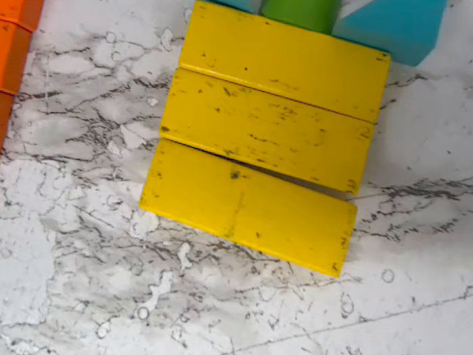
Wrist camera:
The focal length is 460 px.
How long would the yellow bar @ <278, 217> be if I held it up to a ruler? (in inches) 3.5 inches.
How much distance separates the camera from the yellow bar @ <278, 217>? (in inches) 7.7 inches.
